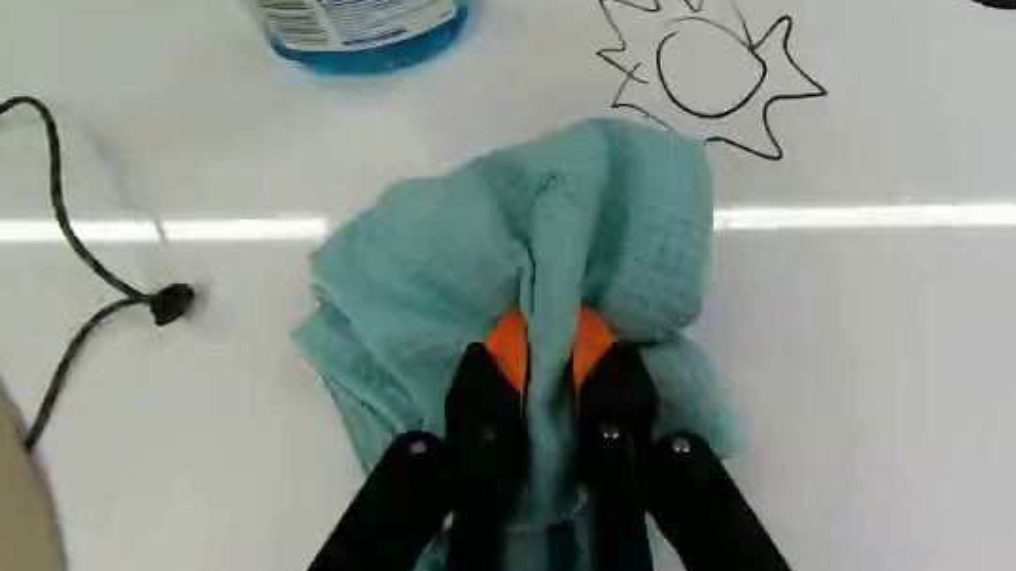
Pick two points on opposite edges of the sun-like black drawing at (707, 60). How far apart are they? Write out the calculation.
Physical span ~ 12.1 cm
Endpoints: (607, 20), (802, 98)
Apparent span = sqrt((802 - 607)**2 + (98 - 20)**2) = 210 px
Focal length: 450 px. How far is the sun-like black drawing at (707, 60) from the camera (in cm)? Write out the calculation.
Depth = focal length * physical span / apparent span = 450 * 12.1 / 210 = 25.9 cm
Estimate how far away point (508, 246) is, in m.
0.156
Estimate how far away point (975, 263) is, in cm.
22.2
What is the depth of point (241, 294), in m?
0.219
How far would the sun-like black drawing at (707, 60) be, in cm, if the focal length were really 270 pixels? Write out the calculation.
Depth = focal length * physical span / apparent span = 270 * 12.1 / 210 = 15.6 cm
